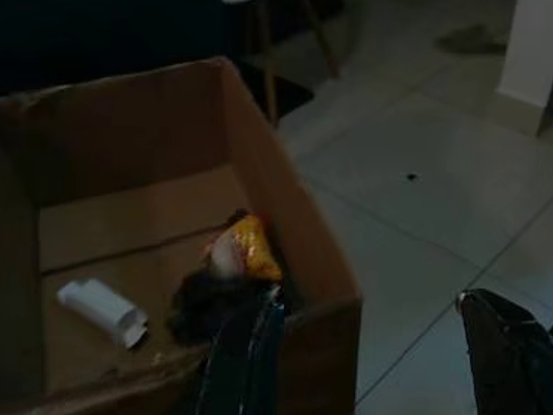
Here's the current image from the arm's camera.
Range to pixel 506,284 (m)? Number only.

1.140

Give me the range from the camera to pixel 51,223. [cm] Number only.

79.0

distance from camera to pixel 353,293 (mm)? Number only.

481

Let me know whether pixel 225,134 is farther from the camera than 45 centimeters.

Yes.

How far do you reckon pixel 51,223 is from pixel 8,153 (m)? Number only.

0.101

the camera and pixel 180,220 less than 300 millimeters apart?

No.

